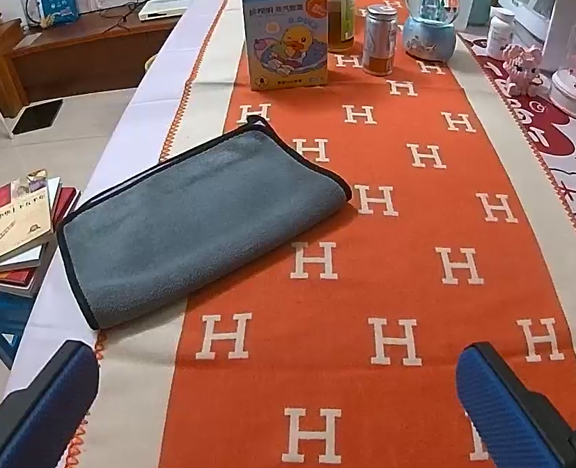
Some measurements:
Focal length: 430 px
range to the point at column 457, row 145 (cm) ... 54.8
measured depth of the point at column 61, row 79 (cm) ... 207.8
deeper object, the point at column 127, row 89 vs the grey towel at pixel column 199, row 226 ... point at column 127, row 89
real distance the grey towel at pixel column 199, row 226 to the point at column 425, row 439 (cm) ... 30.1
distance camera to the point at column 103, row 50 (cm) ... 196.2
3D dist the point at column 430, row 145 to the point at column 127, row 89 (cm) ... 204.3
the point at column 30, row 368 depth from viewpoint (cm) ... 34.7
